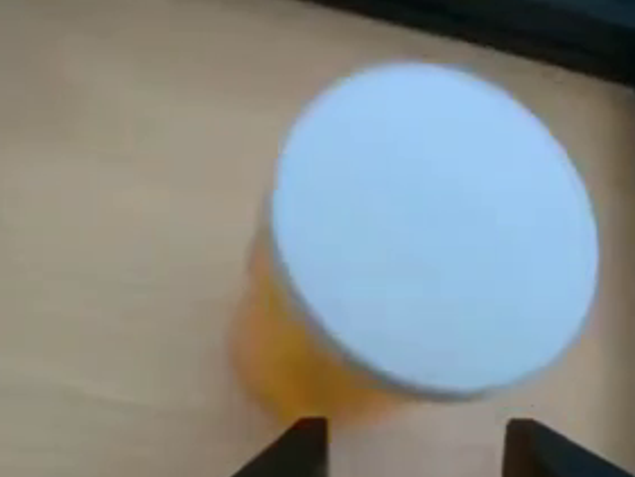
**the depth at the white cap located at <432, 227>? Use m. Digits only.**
0.092

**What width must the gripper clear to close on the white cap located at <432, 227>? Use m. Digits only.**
0.044

